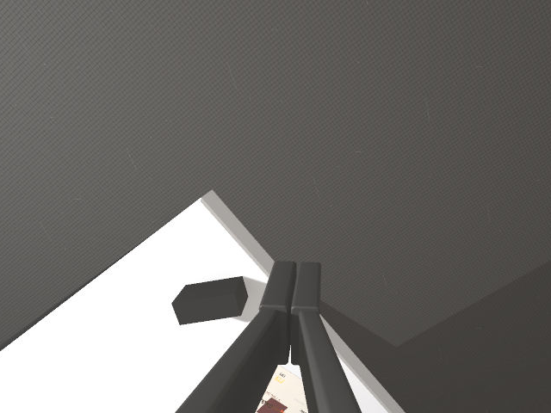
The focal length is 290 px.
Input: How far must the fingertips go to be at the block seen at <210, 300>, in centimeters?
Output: 13.1 centimeters
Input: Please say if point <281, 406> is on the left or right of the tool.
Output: Left
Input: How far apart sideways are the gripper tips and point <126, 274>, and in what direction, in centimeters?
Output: Left by 16.0 centimeters
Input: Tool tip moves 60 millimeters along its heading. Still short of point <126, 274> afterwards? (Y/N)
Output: Y
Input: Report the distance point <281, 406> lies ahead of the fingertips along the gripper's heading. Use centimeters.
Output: 10.5 centimeters
